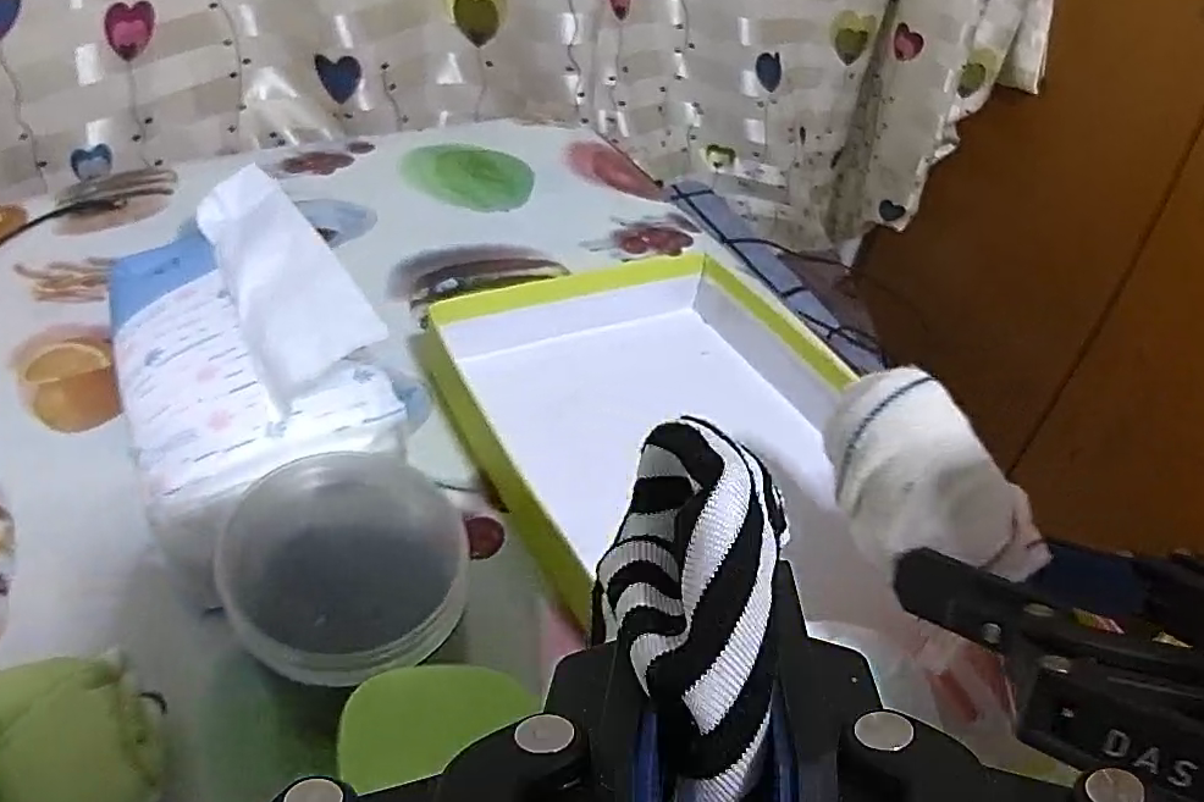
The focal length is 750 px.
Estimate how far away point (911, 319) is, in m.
1.133
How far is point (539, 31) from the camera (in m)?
0.622
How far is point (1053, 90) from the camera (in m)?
0.848
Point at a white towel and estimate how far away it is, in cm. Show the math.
Location: (918, 479)
Edge pixels: (858, 543), (984, 448)
Apparent size = √((984 − 858)² + (543 − 448)²) = 158 px
Physical size ≈ 4.6 cm
Distance = focal length × physical size / apparent size = 750 × 4.6 / 158 = 21.8 cm
